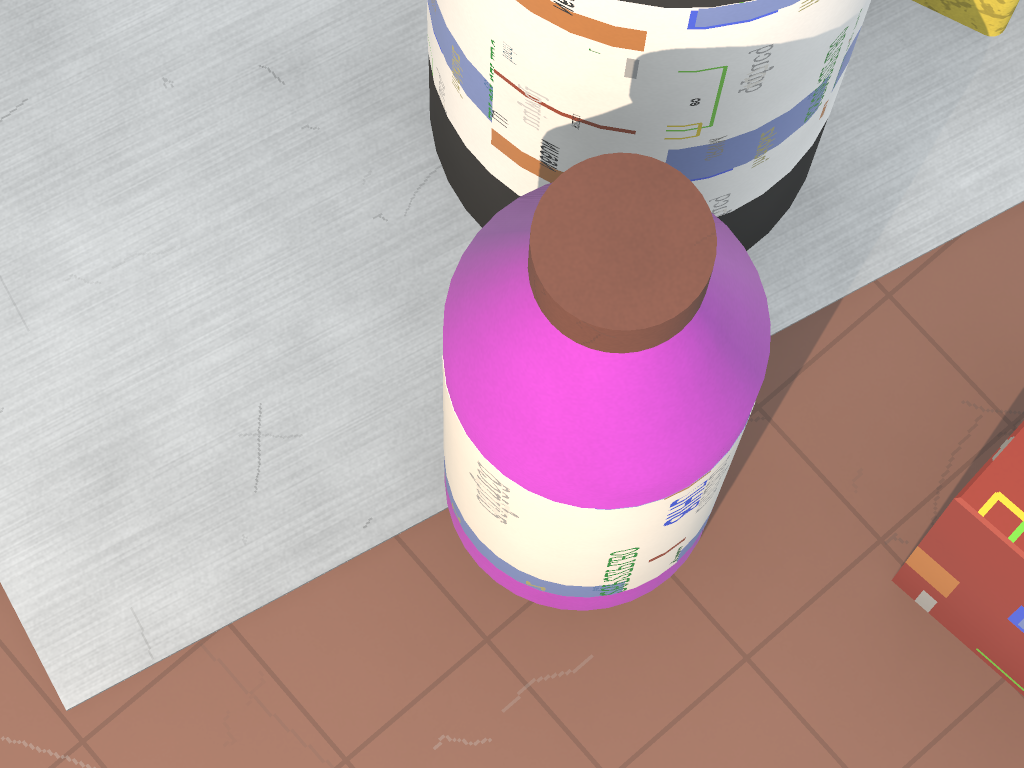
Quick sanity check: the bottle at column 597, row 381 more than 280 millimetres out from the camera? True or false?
true

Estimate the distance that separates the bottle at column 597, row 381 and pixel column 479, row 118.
approximately 106 millimetres

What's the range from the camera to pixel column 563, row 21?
approximately 477 millimetres

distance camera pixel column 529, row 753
approximately 583 millimetres

